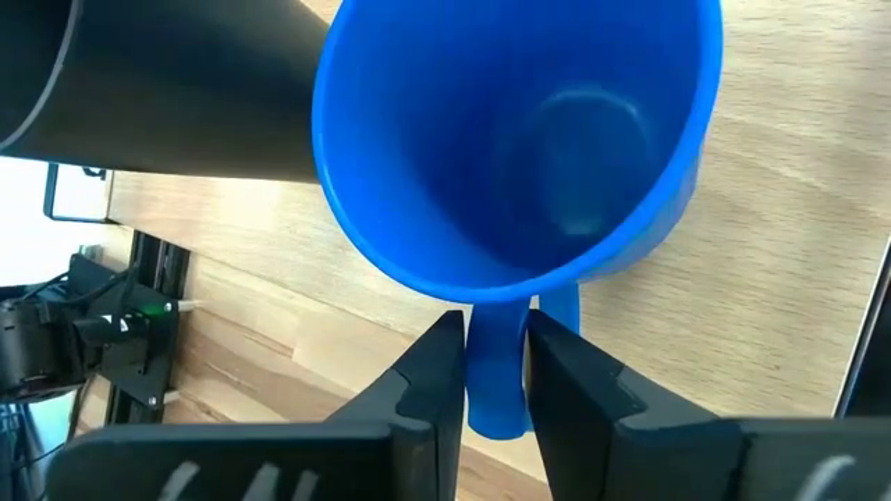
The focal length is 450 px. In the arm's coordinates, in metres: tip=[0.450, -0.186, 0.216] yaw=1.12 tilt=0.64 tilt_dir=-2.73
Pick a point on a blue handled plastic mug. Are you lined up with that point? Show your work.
Blue handled plastic mug: pixel (515, 153)
Spot straight below the gripper: (496, 328)
Error right in the picture ≈ -0.012 m, ignoring height (the point only appears right of the landing spot because of the viewpoint)
Error up in the picture ≈ 0.054 m
Picture right, in the arm's axes = (cos(yaw), sin(yaw)) = (cos(1.12), sin(1.12)) = (0.436, 0.900)
Picture up, in the arm's axes = (-sin(yaw), cos(yaw)) = (-0.900, 0.436)
Move = error right × picture right + error up × picture up = -0.012 × (0.436, 0.900) + 0.054 × (-0.900, 0.436) = (-0.054, 0.013) m
Target = tip + move = (0.450, -0.186) + (-0.054, 0.013) = (0.396, -0.173) m
Length of the move = √((-0.054)² + 0.013²) = 0.056 m
Lined up (within 0.02 m)? 0.056 ≥ 0.02, so no
